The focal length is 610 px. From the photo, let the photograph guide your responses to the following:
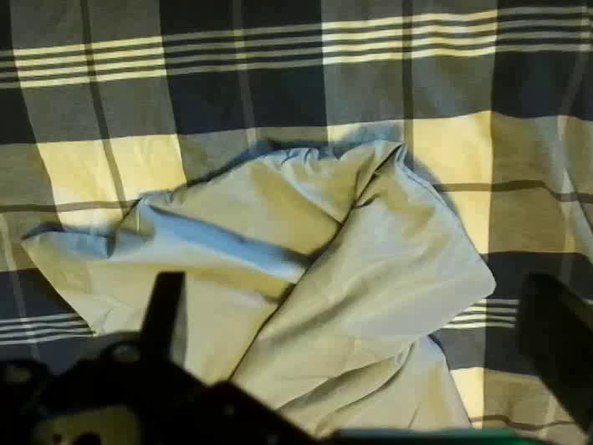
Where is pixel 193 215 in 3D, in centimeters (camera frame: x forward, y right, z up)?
(65.9, -11.2, 0.8)

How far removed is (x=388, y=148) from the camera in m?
0.61

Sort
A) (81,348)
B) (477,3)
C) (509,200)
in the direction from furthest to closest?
(81,348) > (509,200) > (477,3)

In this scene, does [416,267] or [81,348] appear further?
[81,348]

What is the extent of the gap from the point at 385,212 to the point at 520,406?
0.33m

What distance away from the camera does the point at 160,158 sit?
64.4cm

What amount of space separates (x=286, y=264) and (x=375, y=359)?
6.31 inches

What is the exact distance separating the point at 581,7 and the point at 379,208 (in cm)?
24.8

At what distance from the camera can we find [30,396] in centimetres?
9.8

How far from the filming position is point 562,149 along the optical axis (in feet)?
2.06

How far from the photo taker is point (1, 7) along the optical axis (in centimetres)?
60.7

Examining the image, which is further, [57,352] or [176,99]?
[57,352]

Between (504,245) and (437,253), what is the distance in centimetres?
7.8

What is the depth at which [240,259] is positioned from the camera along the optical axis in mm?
670

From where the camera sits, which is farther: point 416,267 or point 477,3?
point 416,267

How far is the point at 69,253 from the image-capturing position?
0.67 metres

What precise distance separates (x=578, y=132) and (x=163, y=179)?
0.41m

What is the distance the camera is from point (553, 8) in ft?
1.88

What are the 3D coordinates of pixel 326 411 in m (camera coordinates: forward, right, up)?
(0.773, 0.036, -0.237)

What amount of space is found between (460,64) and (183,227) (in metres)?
0.32

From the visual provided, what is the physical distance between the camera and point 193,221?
0.66m

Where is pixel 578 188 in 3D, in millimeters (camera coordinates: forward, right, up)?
(652, 281, 34)

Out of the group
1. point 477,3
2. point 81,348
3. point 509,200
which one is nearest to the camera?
point 477,3
